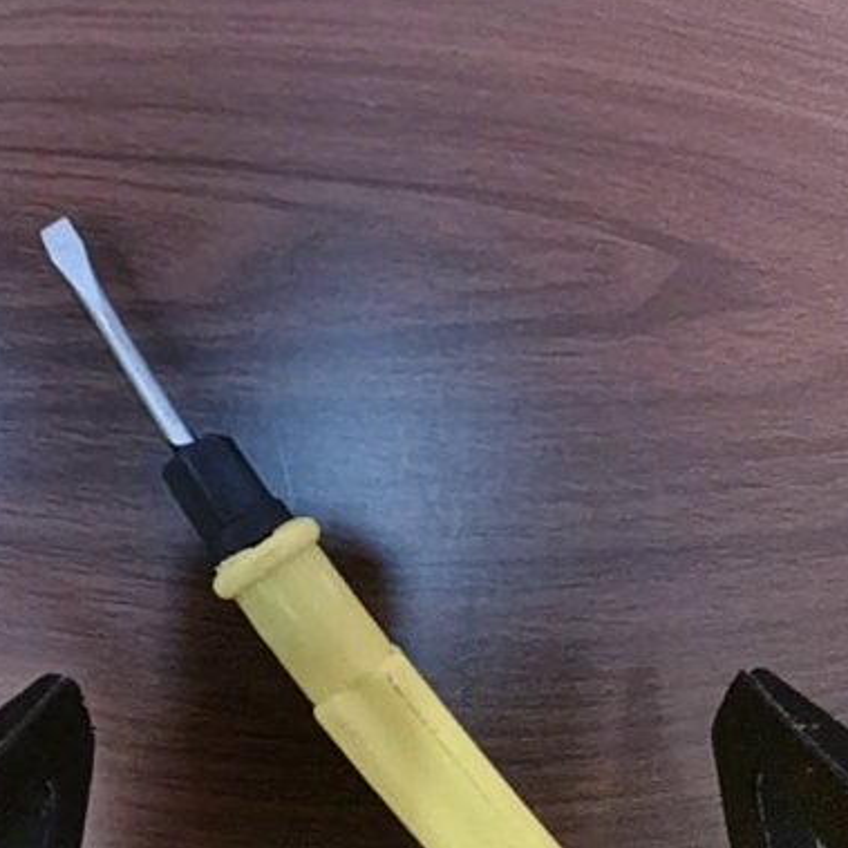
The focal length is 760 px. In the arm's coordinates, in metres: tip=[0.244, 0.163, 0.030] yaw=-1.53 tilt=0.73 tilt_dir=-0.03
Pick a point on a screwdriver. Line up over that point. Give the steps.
Screwdriver: at (374, 703)
Going straight down, the gripper lands at: (401, 715)
Gap right in the image ≈ -0.004 m
Gap up in the image ≈ 0.001 m
Image right, in the arm's axes = (cos(yaw), sin(yaw)) = (cos(-1.53), sin(-1.53)) = (0.041, -0.999)
Image up, in the arm's axes = (-sin(yaw), cos(yaw)) = (0.999, 0.041)
Move = gap right × image right + gap up × image up = -0.004 × (0.041, -0.999) + 0.001 × (0.999, 0.041) = (0.001, 0.004) m
Target = tip + move = (0.244, 0.163) + (0.001, 0.004) = (0.245, 0.167) m
Distance to move = √(0.001² + 0.004²) = 0.004 m
Lined up before the move (within 0.02 m)? 0.004 < 0.02, so yes
